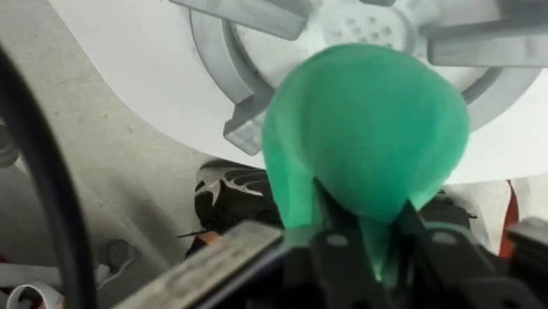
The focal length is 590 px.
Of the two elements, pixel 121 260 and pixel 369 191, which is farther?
pixel 121 260

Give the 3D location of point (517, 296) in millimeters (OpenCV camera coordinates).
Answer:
(42, 24, 102)

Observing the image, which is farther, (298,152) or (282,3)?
(282,3)

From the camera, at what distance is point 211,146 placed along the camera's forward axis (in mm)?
301

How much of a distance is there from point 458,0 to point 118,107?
0.853 meters

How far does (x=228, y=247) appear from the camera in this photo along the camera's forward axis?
0.390 ft

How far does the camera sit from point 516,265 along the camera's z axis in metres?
0.124

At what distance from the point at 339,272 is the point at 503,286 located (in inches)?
1.14

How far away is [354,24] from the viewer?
221 mm

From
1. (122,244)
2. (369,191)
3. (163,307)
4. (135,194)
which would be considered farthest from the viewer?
(122,244)

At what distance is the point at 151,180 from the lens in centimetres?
114.1

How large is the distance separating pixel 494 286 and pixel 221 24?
15.7cm

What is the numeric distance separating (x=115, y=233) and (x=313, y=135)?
1.246 meters

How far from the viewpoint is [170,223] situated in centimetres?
125.0

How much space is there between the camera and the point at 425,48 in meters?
0.224

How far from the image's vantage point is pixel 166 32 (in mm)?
246

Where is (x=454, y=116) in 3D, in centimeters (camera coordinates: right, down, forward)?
(4.7, -1.0, 15.6)

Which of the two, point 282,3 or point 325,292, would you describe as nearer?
point 325,292

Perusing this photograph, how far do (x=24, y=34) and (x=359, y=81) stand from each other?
0.873 m

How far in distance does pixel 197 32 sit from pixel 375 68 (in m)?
0.098

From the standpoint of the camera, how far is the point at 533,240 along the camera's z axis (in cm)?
12.5

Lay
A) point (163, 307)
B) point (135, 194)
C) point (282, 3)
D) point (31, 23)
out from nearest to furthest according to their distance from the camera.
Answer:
1. point (163, 307)
2. point (282, 3)
3. point (31, 23)
4. point (135, 194)

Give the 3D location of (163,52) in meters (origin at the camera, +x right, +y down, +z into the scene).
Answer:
(-0.048, -0.044, 0.255)
